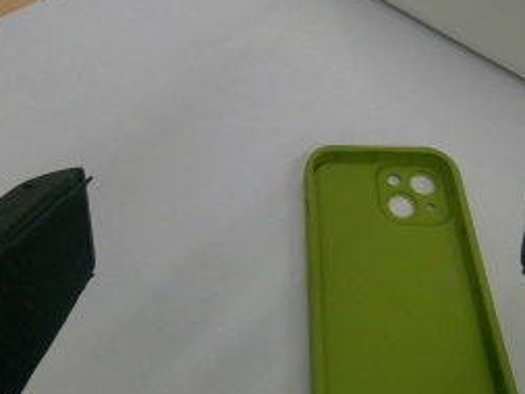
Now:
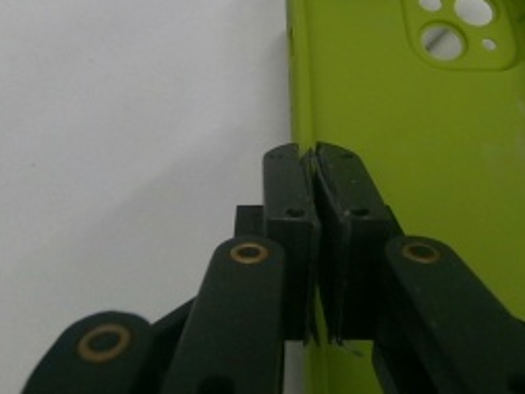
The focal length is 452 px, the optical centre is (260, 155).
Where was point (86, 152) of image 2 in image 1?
[170, 264]
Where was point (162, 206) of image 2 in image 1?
[221, 301]
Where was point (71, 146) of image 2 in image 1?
[161, 259]
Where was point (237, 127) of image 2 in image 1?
[269, 247]
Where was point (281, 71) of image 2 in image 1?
[298, 208]
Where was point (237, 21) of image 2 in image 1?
[268, 173]
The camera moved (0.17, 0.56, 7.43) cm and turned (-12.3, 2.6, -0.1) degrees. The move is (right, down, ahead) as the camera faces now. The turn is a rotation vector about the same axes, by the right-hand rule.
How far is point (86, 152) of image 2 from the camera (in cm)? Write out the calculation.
Match in image 1: (170, 264)
Lens distortion: small
Corrected for the turn = (170, 264) rotated by (12.3, -2.6, 0.1) degrees = (151, 165)
Parallax in x = 151 - 86 = 65 px
Pixels from centre = 151 - 260 = -109 px
Depth = (focal length · move right - pixels from centre · move ahead) / parallax = (452 · 0.17 - (-109) · 7.43) / 65 = (76.84 - (-809.87)) / 65 = 886.71 / 65 = 13.6 cm
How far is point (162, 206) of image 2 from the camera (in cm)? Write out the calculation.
Match in image 1: (221, 301)
Lens distortion: small
Corrected for the turn = (221, 301) rotated by (12.3, -2.6, 0.1) degrees = (202, 200)
Parallax in x = 202 - 162 = 40 px
Pixels from centre = 202 - 260 = -58 px
Depth = (focal length · move right - pixels from centre · move ahead) / parallax = (452 · 0.17 - (-58) · 7.43) / 40 = (76.84 - (-430.94)) / 40 = 507.78 / 40 = 12.7 cm
